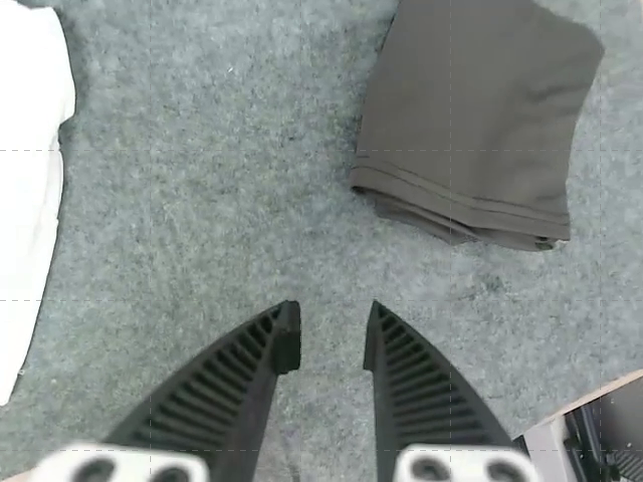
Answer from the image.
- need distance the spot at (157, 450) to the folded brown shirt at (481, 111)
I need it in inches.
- 11.2in
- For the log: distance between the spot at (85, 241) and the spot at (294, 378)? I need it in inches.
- 5.7in
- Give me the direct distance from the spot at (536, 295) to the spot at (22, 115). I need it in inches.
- 13.6in
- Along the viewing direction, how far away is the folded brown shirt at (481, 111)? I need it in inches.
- 11.8in
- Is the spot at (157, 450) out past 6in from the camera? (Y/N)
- N
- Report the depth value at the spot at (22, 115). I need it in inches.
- 9.9in
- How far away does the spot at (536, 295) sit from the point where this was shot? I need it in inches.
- 12.9in
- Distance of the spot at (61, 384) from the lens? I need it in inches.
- 9.8in
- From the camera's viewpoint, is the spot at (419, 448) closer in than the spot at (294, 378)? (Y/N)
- Y
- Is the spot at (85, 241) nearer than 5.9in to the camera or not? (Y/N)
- N
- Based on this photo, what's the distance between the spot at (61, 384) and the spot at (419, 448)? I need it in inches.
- 9.5in
